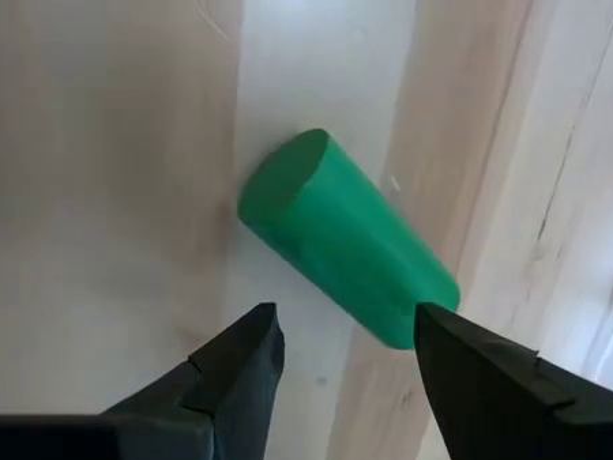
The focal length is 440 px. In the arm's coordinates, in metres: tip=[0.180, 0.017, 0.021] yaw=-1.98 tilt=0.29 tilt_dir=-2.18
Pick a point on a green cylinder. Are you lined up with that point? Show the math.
Green cylinder: at (316, 210)
Going straight down, the gripper lands at: (348, 313)
Gap right in the picture ≈ -0.010 m
Gap up in the picture ≈ 0.031 m
Picture right, in the arm's axes = (cos(yaw), sin(yaw)) = (cos(-1.98), sin(-1.98)) = (-0.398, -0.917)
Picture up, in the arm's axes = (-sin(yaw), cos(yaw)) = (0.917, -0.398)
Move = gap right * picture right + gap up * picture up = -0.010 * (-0.398, -0.917) + 0.031 * (0.917, -0.398) = (0.032, -0.003) m
Target = tip + move = (0.180, 0.017) + (0.032, -0.003) = (0.212, 0.014) m
Length of the move = sqrt(0.032^2 + (-0.003)^2) = 0.032 m
Lined up (within 0.02 m)? 0.032 >= 0.02, so no
